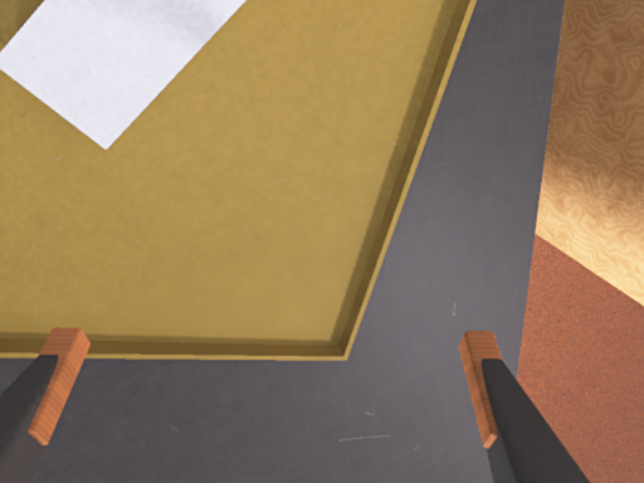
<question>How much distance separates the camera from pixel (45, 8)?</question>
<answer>Roughly 5.1 in.</answer>
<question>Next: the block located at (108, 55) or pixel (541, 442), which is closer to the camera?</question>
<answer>Pixel (541, 442).</answer>
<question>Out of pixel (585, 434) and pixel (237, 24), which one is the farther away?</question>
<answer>Pixel (585, 434).</answer>
